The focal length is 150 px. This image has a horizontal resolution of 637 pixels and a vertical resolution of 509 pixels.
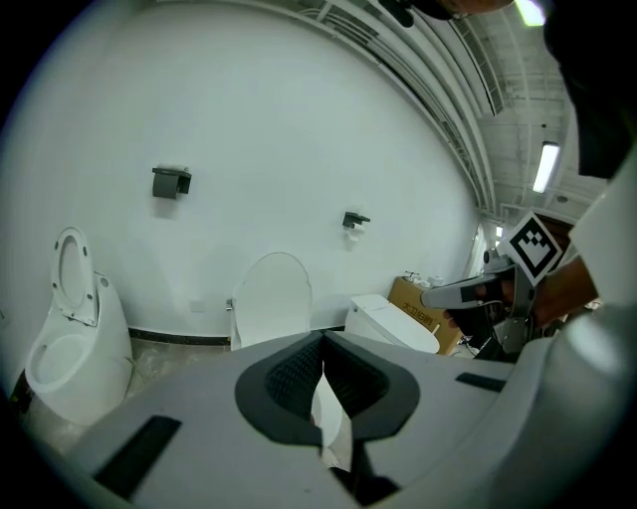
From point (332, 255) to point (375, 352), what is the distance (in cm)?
102.2

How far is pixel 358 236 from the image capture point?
3.512 ft

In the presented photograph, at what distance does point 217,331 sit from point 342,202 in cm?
125.3

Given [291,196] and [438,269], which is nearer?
[291,196]

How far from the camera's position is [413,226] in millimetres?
1436

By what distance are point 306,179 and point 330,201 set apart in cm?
21.8

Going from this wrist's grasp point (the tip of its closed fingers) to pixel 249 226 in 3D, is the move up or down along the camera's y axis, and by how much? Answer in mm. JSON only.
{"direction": "up", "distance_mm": 217}

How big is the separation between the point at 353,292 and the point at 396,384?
1.319m

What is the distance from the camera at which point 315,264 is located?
1051 millimetres

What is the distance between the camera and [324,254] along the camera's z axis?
1.064 m

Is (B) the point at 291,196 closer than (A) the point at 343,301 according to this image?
Yes

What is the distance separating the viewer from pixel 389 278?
1487 mm

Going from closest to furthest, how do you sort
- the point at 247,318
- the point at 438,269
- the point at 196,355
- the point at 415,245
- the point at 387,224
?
the point at 247,318 → the point at 196,355 → the point at 387,224 → the point at 415,245 → the point at 438,269

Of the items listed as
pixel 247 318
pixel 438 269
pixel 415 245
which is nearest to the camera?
pixel 247 318

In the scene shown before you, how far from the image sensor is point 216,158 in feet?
1.995

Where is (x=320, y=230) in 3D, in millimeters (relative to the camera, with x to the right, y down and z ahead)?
(5, -168, 996)

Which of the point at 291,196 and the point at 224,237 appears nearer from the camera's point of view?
the point at 224,237

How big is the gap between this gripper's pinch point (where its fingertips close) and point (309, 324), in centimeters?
68.7

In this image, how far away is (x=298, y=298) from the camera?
0.689 metres

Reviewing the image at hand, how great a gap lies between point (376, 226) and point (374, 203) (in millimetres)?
192

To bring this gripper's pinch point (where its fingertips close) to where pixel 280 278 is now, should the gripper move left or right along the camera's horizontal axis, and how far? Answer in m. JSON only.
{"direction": "left", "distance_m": 0.183}

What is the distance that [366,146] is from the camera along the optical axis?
94.7 centimetres

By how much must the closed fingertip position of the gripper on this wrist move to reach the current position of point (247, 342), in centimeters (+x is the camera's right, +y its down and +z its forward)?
(-32.5, 32.8, 45.6)

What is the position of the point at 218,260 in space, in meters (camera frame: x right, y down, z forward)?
(-0.579, 0.033, 0.763)

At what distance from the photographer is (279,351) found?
0.077 metres

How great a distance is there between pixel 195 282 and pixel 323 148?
3.705ft

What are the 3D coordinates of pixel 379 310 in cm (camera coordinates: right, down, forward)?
(43.5, 40.7, 102.3)
